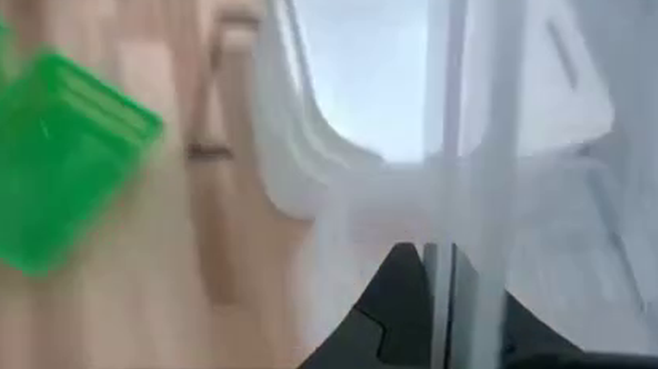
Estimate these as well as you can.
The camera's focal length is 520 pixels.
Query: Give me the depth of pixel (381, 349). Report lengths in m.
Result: 0.063 metres.
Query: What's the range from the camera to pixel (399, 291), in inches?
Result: 3.2 inches.
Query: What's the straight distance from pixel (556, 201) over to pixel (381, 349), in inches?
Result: 11.3 inches.
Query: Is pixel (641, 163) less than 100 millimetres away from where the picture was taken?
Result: No.
